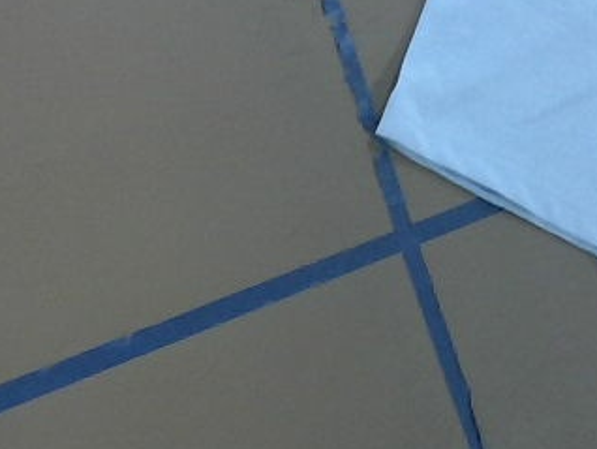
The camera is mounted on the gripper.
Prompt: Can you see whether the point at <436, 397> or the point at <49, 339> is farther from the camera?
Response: The point at <436, 397>

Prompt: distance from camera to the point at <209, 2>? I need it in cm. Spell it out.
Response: Thirty-seven centimetres

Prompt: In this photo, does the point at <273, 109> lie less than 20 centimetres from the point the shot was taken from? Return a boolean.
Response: False

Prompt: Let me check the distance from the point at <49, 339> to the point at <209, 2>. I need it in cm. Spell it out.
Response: Fifteen centimetres

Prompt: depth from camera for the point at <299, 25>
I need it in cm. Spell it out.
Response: Thirty-nine centimetres

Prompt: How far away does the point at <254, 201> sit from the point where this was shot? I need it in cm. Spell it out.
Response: Thirty-seven centimetres

